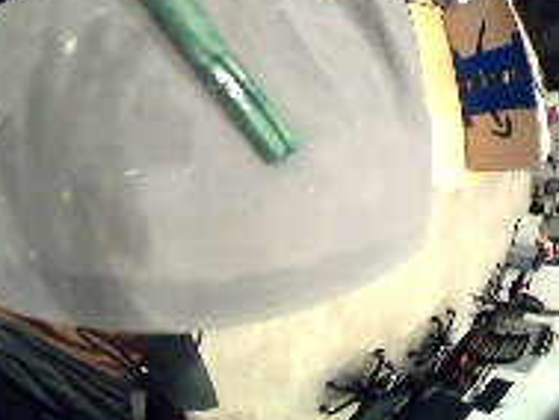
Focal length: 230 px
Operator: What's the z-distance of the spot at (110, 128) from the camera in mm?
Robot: 120
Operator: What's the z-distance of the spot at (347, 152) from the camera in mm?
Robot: 203
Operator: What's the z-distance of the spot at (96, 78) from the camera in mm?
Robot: 106
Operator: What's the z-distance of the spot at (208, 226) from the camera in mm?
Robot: 163
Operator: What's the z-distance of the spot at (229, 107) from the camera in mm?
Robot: 145
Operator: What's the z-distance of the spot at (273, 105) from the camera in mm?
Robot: 151
